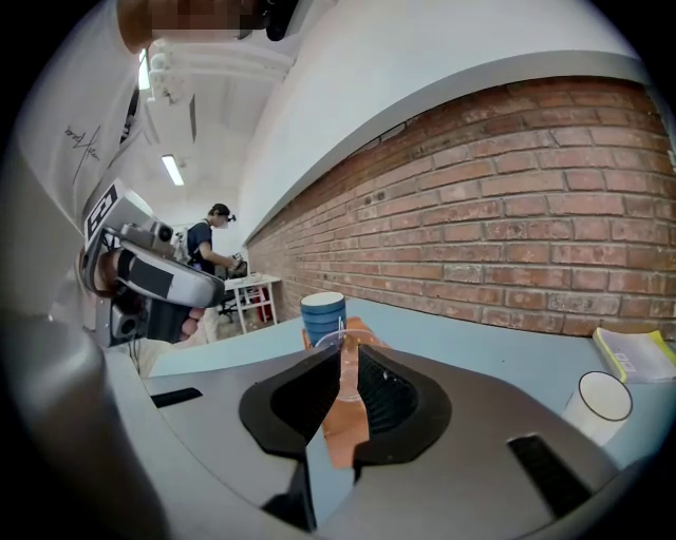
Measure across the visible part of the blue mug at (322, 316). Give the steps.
Actual span ≈ 6.8 cm
Edges: (303, 321), (345, 311)
Span in the image = √((345 − 303)² + (321 − 311)²) = 43 px
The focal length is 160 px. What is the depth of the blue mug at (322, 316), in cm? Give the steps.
Depth = focal length × actual span / span in the image = 160 × 6.8 / 43 = 25.3 cm
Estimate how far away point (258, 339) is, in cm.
43.2
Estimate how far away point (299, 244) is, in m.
1.194
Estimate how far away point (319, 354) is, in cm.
9.2
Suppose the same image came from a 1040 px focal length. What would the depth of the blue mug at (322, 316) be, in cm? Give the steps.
Depth = focal length × actual span / span in the image = 1040 × 6.8 / 43 = 164.5 cm
